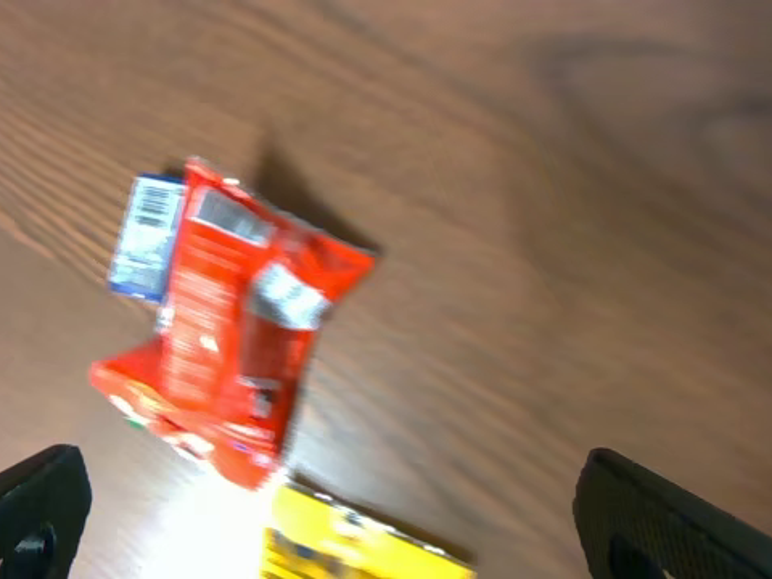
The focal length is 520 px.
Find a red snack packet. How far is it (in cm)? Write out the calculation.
Position in the image: (203, 385)
Endpoints: (173, 443), (281, 213)
Apparent size = sqrt((281 - 173)**2 + (443 - 213)**2) = 254 px
Actual size ~ 14.4 cm
Depth = focal length * actual size / apparent size = 520 * 14.4 / 254 = 29.5 cm
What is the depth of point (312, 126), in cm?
33.0
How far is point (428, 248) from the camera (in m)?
0.306
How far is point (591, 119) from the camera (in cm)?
29.4
